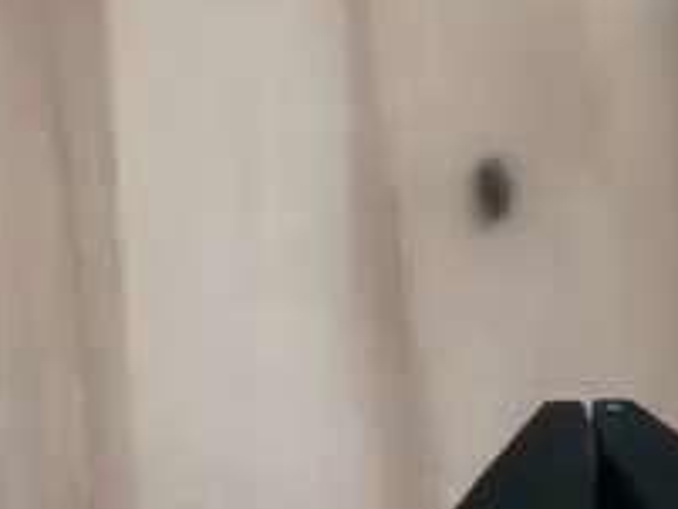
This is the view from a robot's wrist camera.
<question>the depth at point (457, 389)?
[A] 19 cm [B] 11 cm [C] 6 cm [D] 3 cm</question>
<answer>[A] 19 cm</answer>
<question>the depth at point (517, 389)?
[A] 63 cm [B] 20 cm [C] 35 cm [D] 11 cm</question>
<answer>[B] 20 cm</answer>
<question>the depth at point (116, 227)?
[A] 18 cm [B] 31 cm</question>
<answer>[A] 18 cm</answer>
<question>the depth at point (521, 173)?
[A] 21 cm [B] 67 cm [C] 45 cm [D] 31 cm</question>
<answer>[A] 21 cm</answer>
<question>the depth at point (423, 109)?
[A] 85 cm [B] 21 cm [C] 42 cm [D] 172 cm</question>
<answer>[B] 21 cm</answer>
